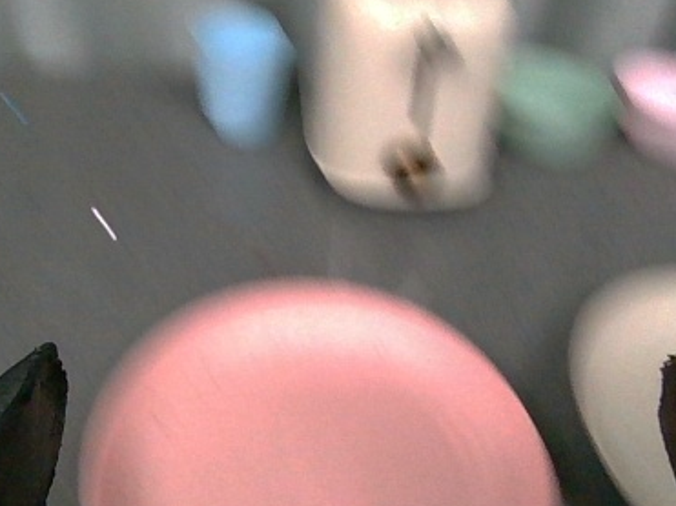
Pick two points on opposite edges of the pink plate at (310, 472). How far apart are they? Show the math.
Real size ≈ 22.8 cm
Opposite edges: (81, 463), (549, 463)
Apparent size = 549 - 81 = 468 px
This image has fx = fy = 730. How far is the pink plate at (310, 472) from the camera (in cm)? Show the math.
Distance = focal length × real size / apparent size = 730 × 22.8 / 468 = 35.6 cm
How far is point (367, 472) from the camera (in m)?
0.37
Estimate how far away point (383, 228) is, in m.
0.52
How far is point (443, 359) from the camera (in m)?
0.41
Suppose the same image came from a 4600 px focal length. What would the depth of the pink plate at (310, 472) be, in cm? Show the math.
Distance = focal length × real size / apparent size = 4600 × 22.8 / 468 = 224.1 cm
